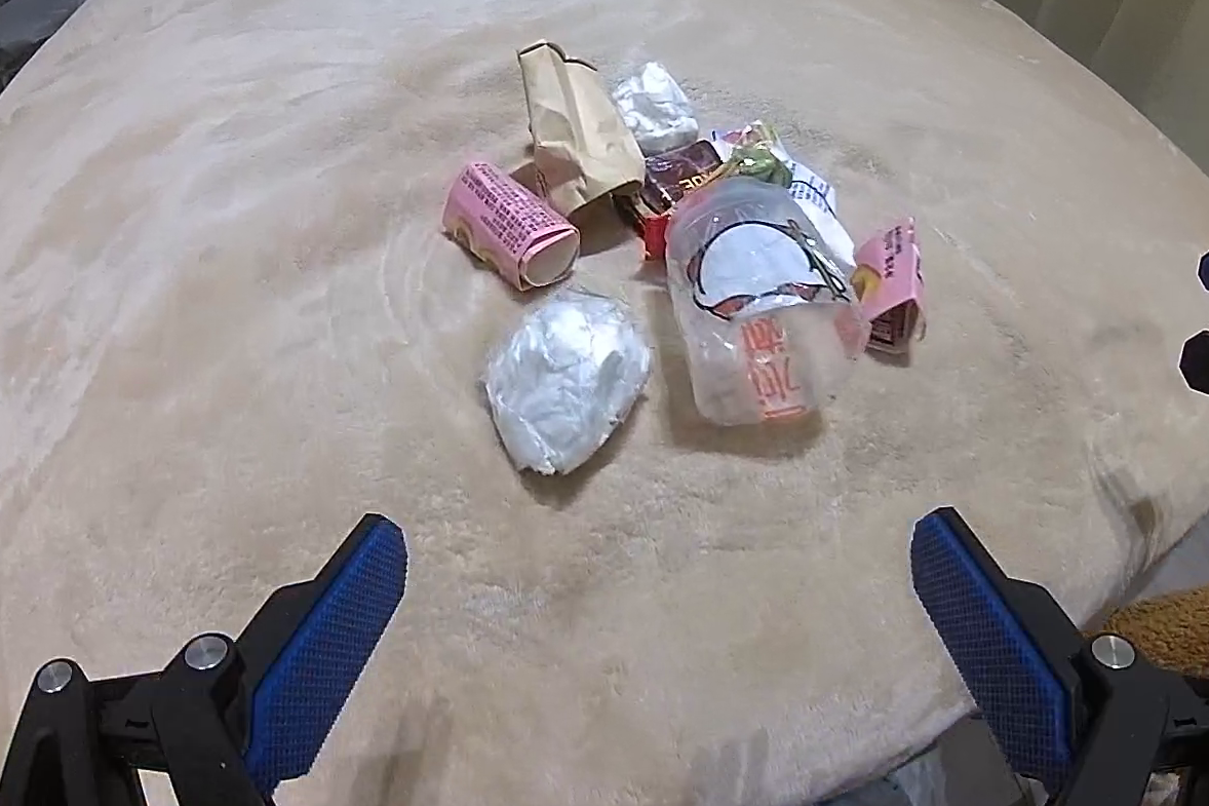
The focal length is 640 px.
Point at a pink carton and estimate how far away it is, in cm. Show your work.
Position in the image: (511, 224)
Edge pixels: (484, 262), (537, 194)
Apparent size = √((537 − 484)² + (262 − 194)²) = 86 px
True size ≈ 3.6 cm
Depth = focal length × true size / apparent size = 640 × 3.6 / 86 = 26.8 cm
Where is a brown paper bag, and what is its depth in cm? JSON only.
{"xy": [578, 137], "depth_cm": 27.4}
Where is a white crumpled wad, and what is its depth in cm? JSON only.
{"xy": [564, 381], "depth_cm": 20.1}
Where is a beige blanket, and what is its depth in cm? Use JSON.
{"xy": [249, 176], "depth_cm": 26.7}
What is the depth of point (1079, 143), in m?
0.525
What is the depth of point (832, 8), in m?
0.600
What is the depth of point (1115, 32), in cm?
119.8
